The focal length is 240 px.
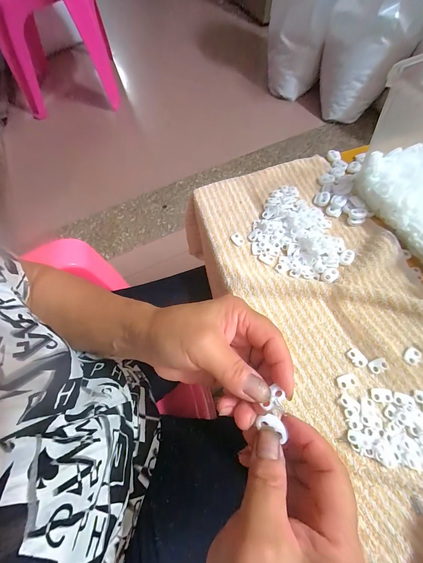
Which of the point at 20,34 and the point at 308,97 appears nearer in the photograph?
the point at 20,34

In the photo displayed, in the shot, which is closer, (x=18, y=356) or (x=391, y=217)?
(x=18, y=356)

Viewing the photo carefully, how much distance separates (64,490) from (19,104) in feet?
6.020

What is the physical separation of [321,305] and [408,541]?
0.202 metres

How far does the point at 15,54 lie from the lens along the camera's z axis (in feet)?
3.481

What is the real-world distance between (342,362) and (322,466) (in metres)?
0.133

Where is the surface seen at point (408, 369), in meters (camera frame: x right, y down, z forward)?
(0.199, 0.089, 0.246)

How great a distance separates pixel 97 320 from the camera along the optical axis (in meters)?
0.220

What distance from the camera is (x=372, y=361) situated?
9.84 inches

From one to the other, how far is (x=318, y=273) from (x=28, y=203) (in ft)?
7.285

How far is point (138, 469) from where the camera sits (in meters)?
0.254

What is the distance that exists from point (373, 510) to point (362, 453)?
0.041 meters

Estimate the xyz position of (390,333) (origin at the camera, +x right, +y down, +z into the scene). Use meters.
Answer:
(0.193, 0.056, 0.263)

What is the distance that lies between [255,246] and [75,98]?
1.863 meters

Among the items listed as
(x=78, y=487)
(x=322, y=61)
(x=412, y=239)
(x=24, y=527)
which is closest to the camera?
(x=24, y=527)

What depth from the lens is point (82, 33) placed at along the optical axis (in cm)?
107.6

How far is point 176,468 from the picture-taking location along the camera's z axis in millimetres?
313

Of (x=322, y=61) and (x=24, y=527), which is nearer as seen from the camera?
(x=24, y=527)

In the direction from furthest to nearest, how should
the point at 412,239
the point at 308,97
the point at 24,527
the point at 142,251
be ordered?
1. the point at 308,97
2. the point at 142,251
3. the point at 412,239
4. the point at 24,527

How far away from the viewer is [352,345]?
26.0 cm

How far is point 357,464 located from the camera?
0.210 m

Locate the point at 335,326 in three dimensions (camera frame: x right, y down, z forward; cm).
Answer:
(13.8, 5.0, 26.9)

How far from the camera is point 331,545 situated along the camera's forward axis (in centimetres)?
12.2
